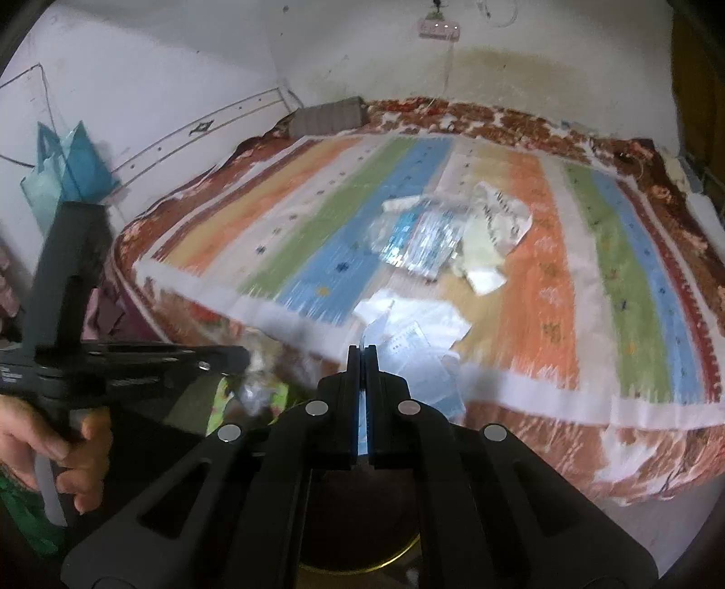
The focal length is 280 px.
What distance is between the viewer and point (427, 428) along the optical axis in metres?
0.069

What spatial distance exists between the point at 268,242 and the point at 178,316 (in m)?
0.282

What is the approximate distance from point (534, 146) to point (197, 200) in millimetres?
1200

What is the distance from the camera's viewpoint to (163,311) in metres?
0.607

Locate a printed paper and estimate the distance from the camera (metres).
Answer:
[503,213], 0.403 metres

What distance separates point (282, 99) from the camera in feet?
4.348

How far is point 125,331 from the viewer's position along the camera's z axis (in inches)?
25.80

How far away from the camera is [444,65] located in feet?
2.979

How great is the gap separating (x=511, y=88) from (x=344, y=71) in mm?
836

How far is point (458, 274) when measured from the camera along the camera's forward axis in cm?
39.5

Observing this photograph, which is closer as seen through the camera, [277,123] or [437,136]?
[437,136]

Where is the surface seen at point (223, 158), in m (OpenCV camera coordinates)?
(-0.616, -0.580, 1.054)

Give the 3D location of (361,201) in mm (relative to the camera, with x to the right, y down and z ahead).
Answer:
(3, -188, 599)

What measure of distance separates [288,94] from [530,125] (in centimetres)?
131.3

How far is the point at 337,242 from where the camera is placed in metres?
0.503

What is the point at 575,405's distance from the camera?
0.750ft

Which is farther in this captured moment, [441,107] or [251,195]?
[441,107]

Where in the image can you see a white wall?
(181,68)

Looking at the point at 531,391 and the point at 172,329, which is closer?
the point at 531,391
